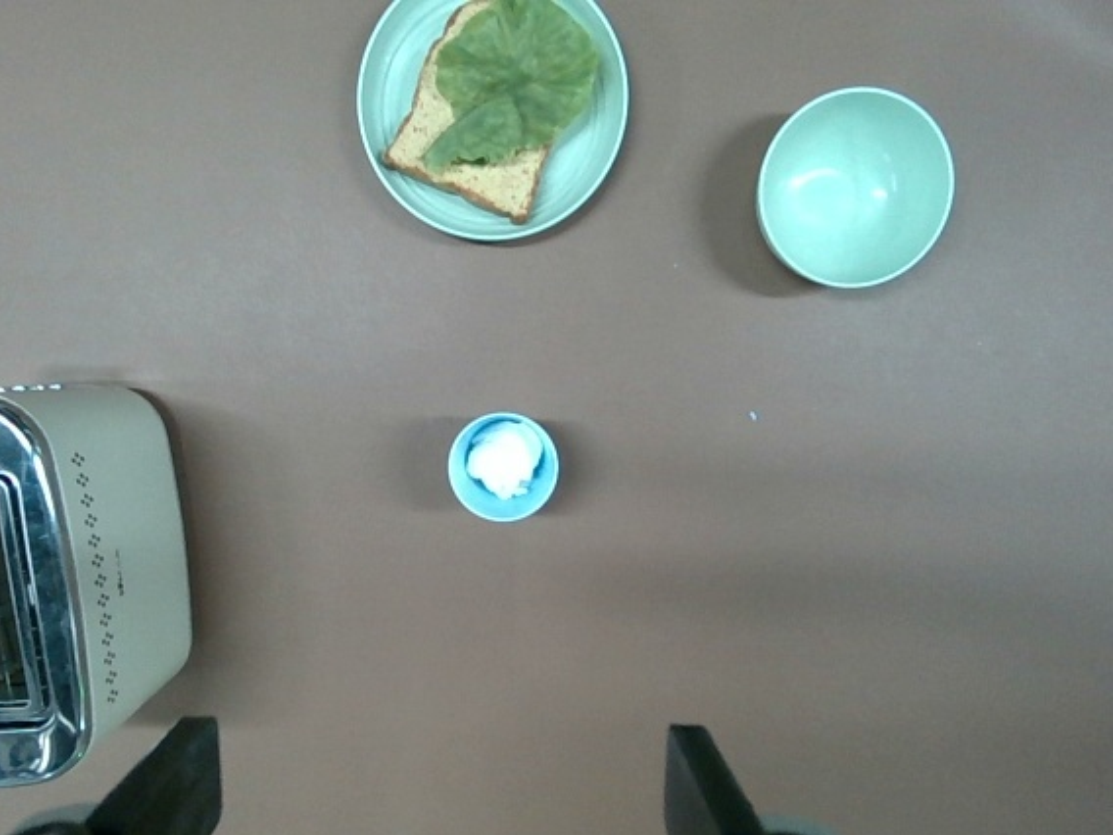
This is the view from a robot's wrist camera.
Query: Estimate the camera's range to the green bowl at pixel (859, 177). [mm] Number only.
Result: 564
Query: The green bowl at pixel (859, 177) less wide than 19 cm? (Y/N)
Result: Y.
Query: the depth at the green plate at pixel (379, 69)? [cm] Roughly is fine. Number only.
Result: 56
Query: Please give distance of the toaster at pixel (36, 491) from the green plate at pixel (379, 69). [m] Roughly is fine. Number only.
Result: 0.38
